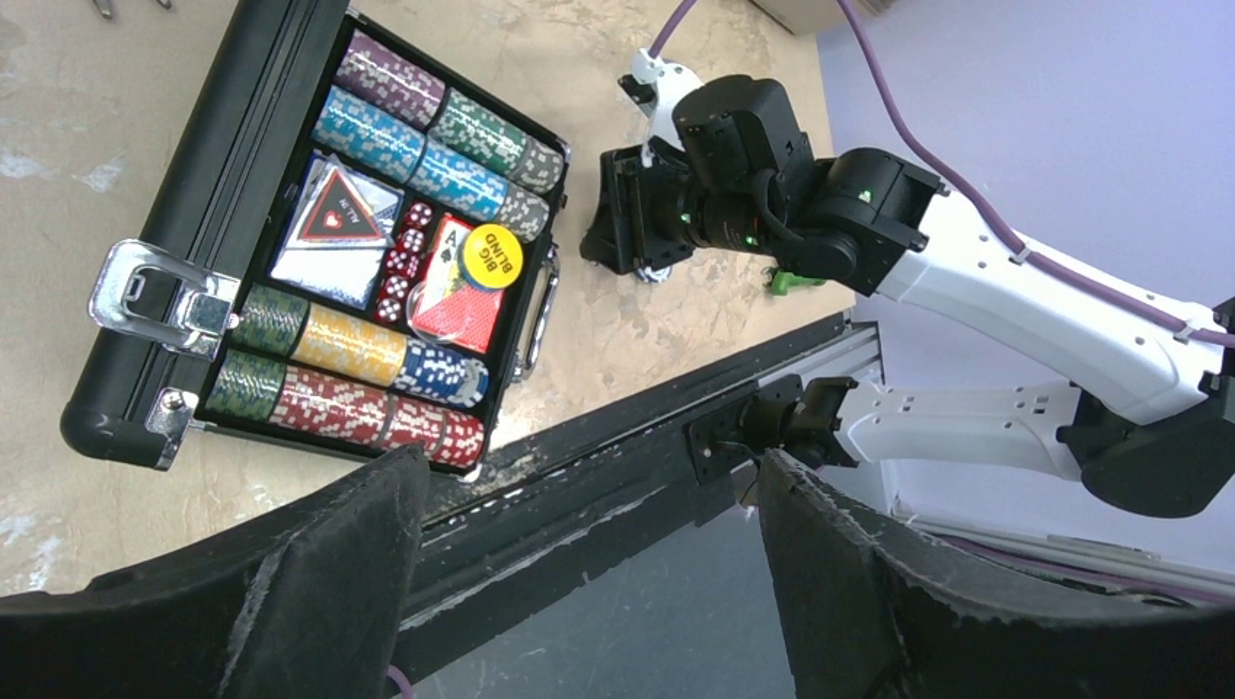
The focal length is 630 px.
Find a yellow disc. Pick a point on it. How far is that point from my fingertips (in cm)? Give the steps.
Where the fingertips would meet: at (593, 457), depth ≈ 14.8 cm
Yellow disc: at (491, 251), depth ≈ 48.7 cm
Forward = object depth − fingertip depth = 48.7 − 14.8 = 33.9 cm
Right of the fingertips ≈ -9.8 cm
Down from the fingertips ≈ -10.5 cm
Straight-line distance = √(forward² + right² + down²) = √(33.9² + (-9.8)² + (-10.5)²) = 36.8 cm
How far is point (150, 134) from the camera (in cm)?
38.3
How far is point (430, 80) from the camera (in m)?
0.447
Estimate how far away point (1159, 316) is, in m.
0.358
